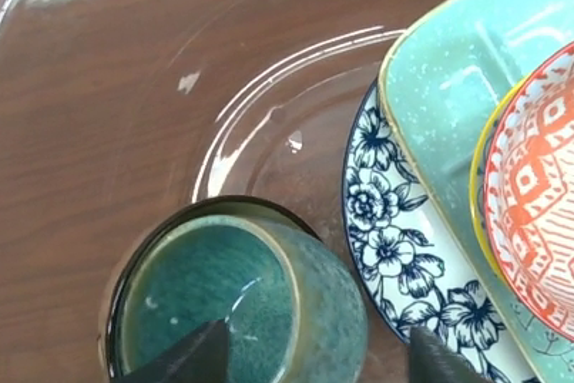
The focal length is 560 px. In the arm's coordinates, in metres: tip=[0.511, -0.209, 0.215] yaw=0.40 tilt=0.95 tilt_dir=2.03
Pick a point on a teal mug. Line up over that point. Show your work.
Teal mug: at (244, 318)
Where the gripper would land: (339, 325)
Gap right in the image ≈ -0.049 m
Gap up in the image ≈ 0.001 m
Image right, in the arm's axes = (cos(yaw), sin(yaw)) = (cos(0.40), sin(0.40)) = (0.921, 0.389)
Image up, in the arm's axes = (-sin(yaw), cos(yaw)) = (-0.389, 0.921)
Move = gap right × image right + gap up × image up = -0.049 × (0.921, 0.389) + 0.001 × (-0.389, 0.921) = (-0.046, -0.018) m
Target = tip + move = (0.511, -0.209) + (-0.046, -0.018) = (0.465, -0.227) m
Length of the move = √((-0.046)² + (-0.018)²) = 0.049 m
Lined up to begin with (within 0.02 m)? 0.049 ≥ 0.02, so no
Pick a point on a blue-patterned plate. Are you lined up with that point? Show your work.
Blue-patterned plate: at (392, 241)
Where the gripper would land: (339, 325)
Gap right in the image ≈ 0.024 m
Gap up in the image ≈ 0.042 m
Image right, in the arm's axes = (cos(yaw), sin(yaw)) = (cos(0.40), sin(0.40)) = (0.921, 0.389)
Image up, in the arm's axes = (-sin(yaw), cos(yaw)) = (-0.389, 0.921)
Move = gap right × image right + gap up × image up = 0.024 × (0.921, 0.389) + 0.042 × (-0.389, 0.921) = (0.006, 0.048) m
Target = tip + move = (0.511, -0.209) + (0.006, 0.048) = (0.517, -0.161) m
Length of the move = √(0.006² + 0.048²) = 0.048 m
Lined up (within 0.02 m)? 0.048 ≥ 0.02, so no
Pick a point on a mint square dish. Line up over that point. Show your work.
Mint square dish: at (480, 56)
Where the gripper would land: (339, 325)
Gap right in the image ≈ 0.069 m
Gap up in the image ≈ 0.135 m
Image right, in the arm's axes = (cos(yaw), sin(yaw)) = (cos(0.40), sin(0.40)) = (0.921, 0.389)
Image up, in the arm's axes = (-sin(yaw), cos(yaw)) = (-0.389, 0.921)
Move = gap right × image right + gap up × image up = 0.069 × (0.921, 0.389) + 0.135 × (-0.389, 0.921) = (0.011, 0.151) m
Target = tip + move = (0.511, -0.209) + (0.011, 0.151) = (0.522, -0.058) m
Length of the move = √(0.011² + 0.151²) = 0.151 m
Lined up to begin with (within 0.02 m)? 0.151 ≥ 0.02, so no
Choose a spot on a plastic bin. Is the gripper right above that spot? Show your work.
Plastic bin: at (17, 184)
Where the gripper would land: (339, 325)
Gap right in the image ≈ -0.217 m
Gap up in the image ≈ 0.084 m
Image right, in the arm's axes = (cos(yaw), sin(yaw)) = (cos(0.40), sin(0.40)) = (0.921, 0.389)
Image up, in the arm's axes = (-sin(yaw), cos(yaw)) = (-0.389, 0.921)
Move = gap right × image right + gap up × image up = -0.217 × (0.921, 0.389) + 0.084 × (-0.389, 0.921) = (-0.233, -0.007) m
Target = tip + move = (0.511, -0.209) + (-0.233, -0.007) = (0.278, -0.216) m
Length of the move = √((-0.233)² + (-0.007)²) = 0.233 m
Lined up (within 0.02 m)? 0.233 ≥ 0.02, so no
